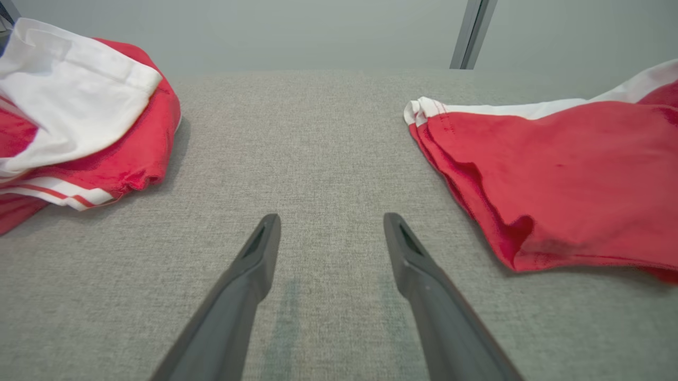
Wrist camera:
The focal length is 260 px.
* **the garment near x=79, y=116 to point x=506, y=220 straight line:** 28.8 cm
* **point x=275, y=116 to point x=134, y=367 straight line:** 20.7 cm
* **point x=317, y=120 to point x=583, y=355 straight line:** 23.2 cm
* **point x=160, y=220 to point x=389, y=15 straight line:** 60.9 cm
